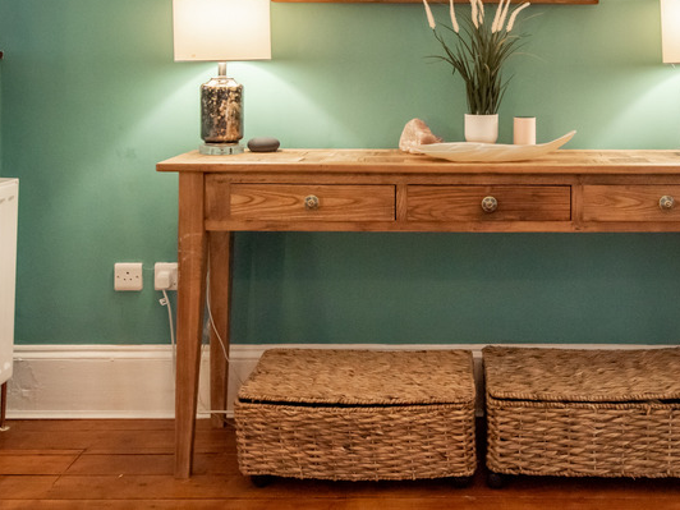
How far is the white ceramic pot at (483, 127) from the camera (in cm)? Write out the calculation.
Edge pixels: (463, 128), (498, 128)
Physical size ≈ 9.2 cm
Apparent size = 498 - 463 = 35 px
Focal length ≈ 1030 px
Distance from the camera = focal length · physical size / apparent size = 1030 · 9.2 / 35 = 270.7 cm
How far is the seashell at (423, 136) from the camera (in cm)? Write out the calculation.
Edge pixels: (398, 141), (443, 141)
Physical size ≈ 11.9 cm
Apparent size = 443 - 398 = 45 px
Distance from the camera = focal length · physical size / apparent size = 1030 · 11.9 / 45 = 272.4 cm
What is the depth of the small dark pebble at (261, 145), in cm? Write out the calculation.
Edge pixels: (246, 145), (280, 145)
Physical size ≈ 8.9 cm
Apparent size = 280 - 246 = 34 px
Distance from the camera = focal length · physical size / apparent size = 1030 · 8.9 / 34 = 269.6 cm
